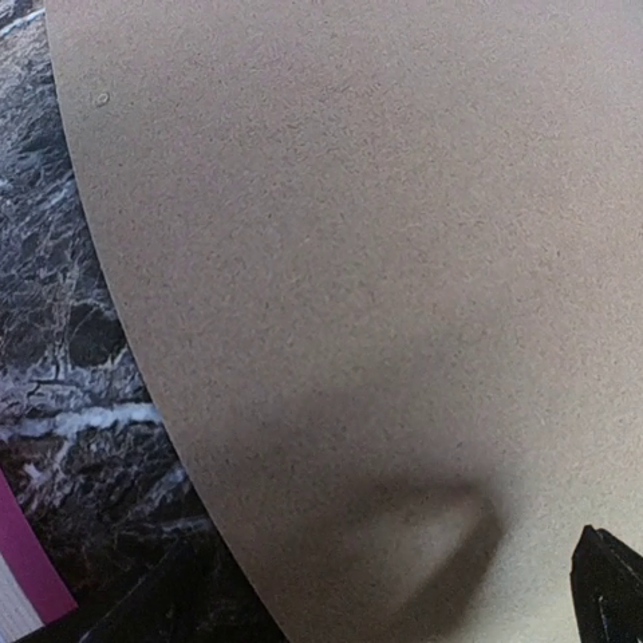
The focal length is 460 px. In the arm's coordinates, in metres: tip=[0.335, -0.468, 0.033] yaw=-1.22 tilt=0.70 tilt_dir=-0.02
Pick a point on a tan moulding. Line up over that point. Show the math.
Tan moulding: pixel (456, 280)
Going straight down, the gripper lands at: (370, 551)
Gap right in the image ≈ 0.024 m
Gap up in the image ≈ 0.070 m
Image right, in the arm's axes = (cos(yaw), sin(yaw)) = (cos(-1.22), sin(-1.22)) = (0.344, -0.939)
Image up, in the arm's axes = (-sin(yaw), cos(yaw)) = (0.939, 0.344)
Move = gap right × image right + gap up × image up = 0.024 × (0.344, -0.939) + 0.070 × (0.939, 0.344) = (0.074, 0.002) m
New position = tip + move = (0.335, -0.468) + (0.074, 0.002) = (0.409, -0.466) m
Length of the move = √(0.074² + 0.002²) = 0.074 m
Lined up before the move (within 0.02 m)? 0.074 ≥ 0.02, so no
